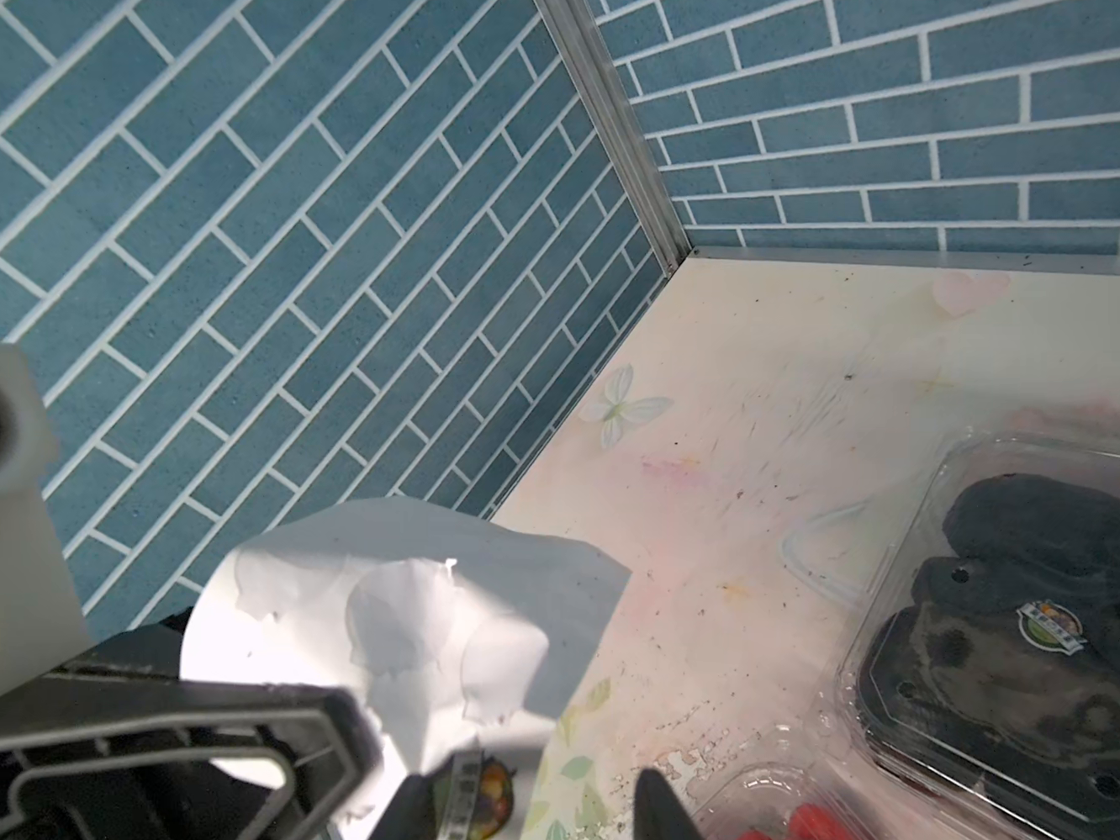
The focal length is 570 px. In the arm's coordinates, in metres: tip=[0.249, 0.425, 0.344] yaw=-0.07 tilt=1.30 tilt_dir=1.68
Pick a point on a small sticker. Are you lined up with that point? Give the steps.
Small sticker: pixel (1049, 625)
Spot straight below the gripper: (520, 794)
Gap right in the picture: about 0.137 m
Gap up in the picture: about 0.110 m
Picture right, in the arm's axes = (cos(yaw), sin(yaw)) = (cos(-0.07), sin(-0.07)) = (0.998, -0.070)
Picture up, in the arm's axes = (-sin(yaw), cos(yaw)) = (0.070, 0.998)
Move = gap right * picture right + gap up * picture up = 0.137 * (0.998, -0.070) + 0.110 * (0.070, 0.998) = (0.144, 0.100) m
New position = tip + move = (0.249, 0.425) + (0.144, 0.100) = (0.393, 0.525) m
Length of the move = sqrt(0.144^2 + 0.100^2) = 0.175 m
Lined up (within 0.02 m)? 0.175 >= 0.02, so no
